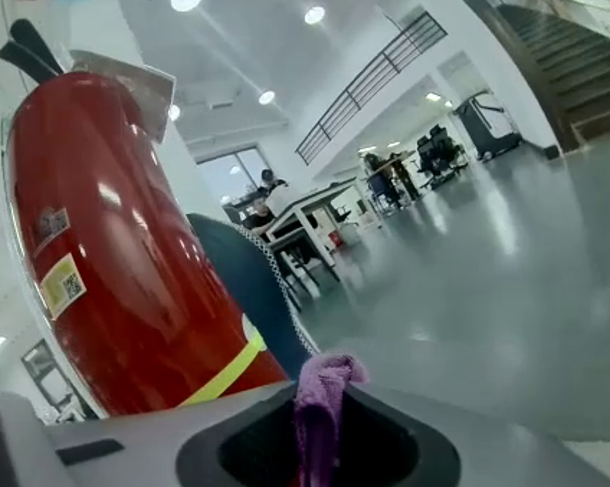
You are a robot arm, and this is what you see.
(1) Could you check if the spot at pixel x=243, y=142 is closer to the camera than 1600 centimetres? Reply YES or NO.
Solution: YES
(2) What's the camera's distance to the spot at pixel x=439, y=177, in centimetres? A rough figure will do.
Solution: approx. 349 centimetres
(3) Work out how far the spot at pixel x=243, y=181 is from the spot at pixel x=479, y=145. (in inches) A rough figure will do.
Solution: approx. 246 inches
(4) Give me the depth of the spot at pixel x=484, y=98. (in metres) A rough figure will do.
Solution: approx. 2.37 metres
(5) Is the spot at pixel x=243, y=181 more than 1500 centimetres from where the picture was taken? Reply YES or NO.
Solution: NO
